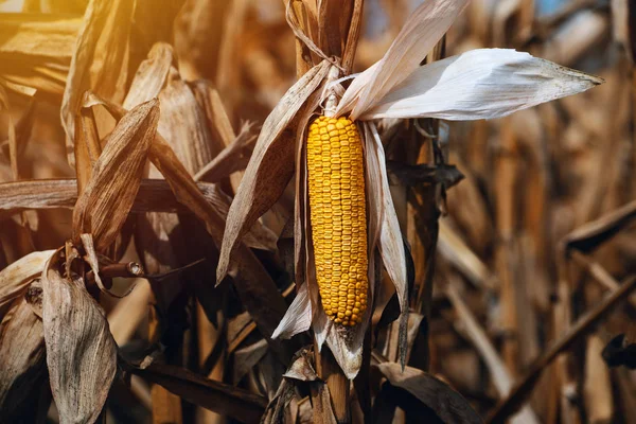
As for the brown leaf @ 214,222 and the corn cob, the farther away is the brown leaf.
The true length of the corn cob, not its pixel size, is 17.0cm.
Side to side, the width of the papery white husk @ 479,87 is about 5.6cm.
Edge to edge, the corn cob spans 4.4cm.
